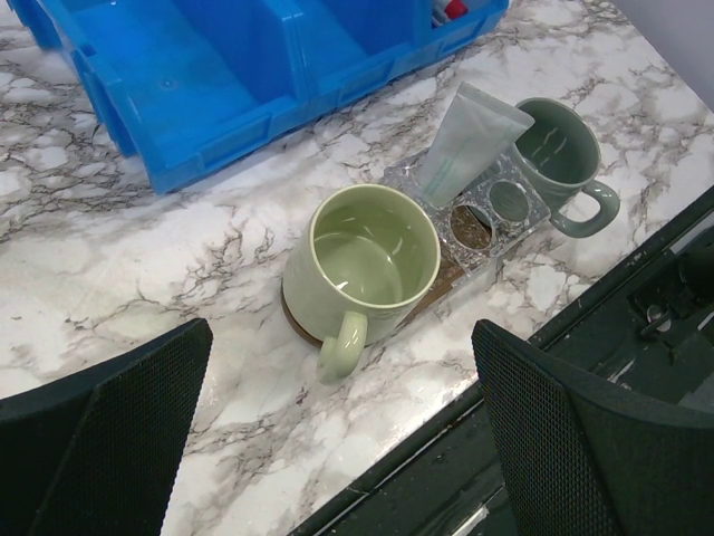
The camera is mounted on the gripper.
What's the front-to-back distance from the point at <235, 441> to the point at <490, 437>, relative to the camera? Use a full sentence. Relative to the camera, the point at <490, 437> is deeper than the point at <235, 441> by 0.054 metres.
